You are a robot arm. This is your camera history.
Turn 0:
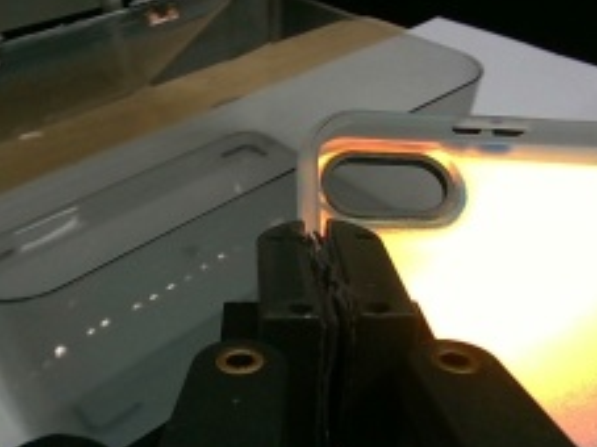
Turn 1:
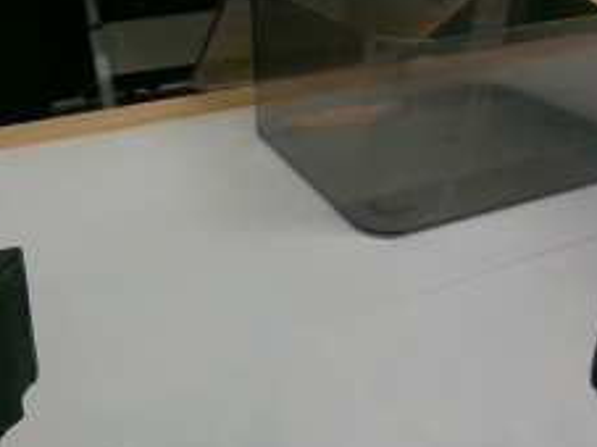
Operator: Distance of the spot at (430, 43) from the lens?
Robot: 24.5 cm
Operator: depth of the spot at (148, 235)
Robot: 29.6 cm
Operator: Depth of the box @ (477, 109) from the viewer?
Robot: 27.5 cm
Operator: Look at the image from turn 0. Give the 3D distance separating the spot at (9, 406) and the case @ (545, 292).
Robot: 21.1 cm
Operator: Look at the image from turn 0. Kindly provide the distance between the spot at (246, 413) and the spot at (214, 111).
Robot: 35.1 cm
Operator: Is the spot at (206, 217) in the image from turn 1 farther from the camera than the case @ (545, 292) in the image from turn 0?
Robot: Yes
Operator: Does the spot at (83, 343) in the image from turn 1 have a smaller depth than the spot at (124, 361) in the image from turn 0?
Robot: No
